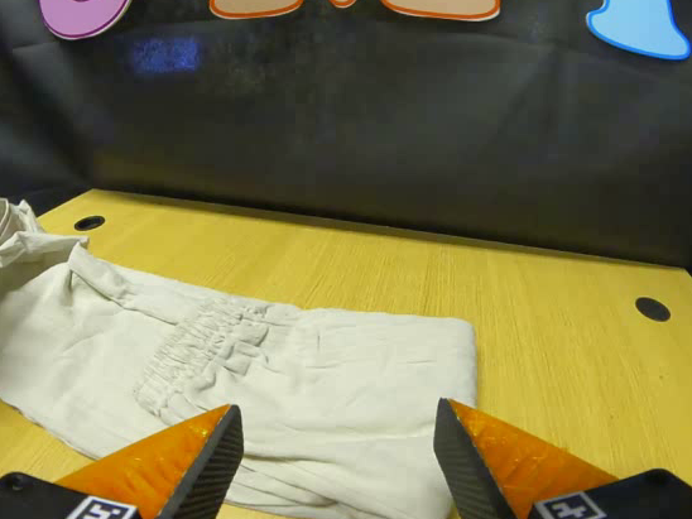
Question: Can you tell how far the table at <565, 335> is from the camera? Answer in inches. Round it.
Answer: 16in

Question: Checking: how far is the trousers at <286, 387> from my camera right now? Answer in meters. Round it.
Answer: 0.31m

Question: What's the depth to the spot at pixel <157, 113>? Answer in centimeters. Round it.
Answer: 56cm

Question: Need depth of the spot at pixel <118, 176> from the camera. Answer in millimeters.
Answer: 660mm

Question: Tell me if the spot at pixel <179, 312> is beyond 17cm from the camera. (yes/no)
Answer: yes

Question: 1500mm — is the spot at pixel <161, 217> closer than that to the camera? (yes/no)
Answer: yes

